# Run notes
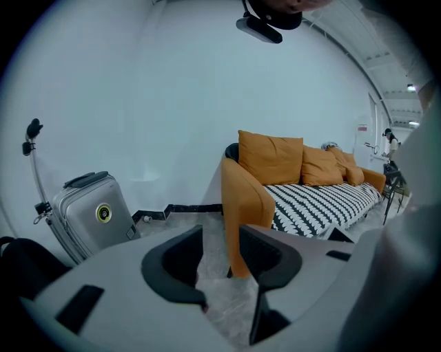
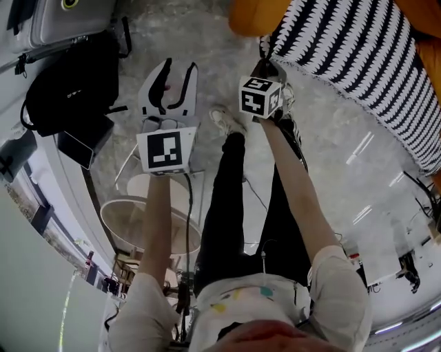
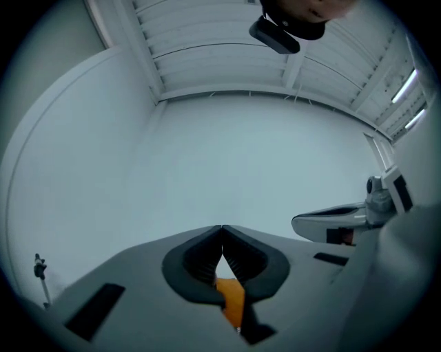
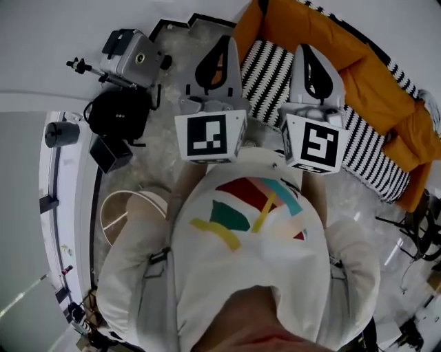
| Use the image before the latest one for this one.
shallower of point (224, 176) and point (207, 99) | point (224, 176) |
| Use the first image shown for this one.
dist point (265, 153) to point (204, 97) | 54.0 cm |
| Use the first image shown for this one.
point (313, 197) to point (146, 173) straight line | 109.4 cm |
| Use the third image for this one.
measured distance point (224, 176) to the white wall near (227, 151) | 21.2 cm |
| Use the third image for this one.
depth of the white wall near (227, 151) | 81.3 cm |
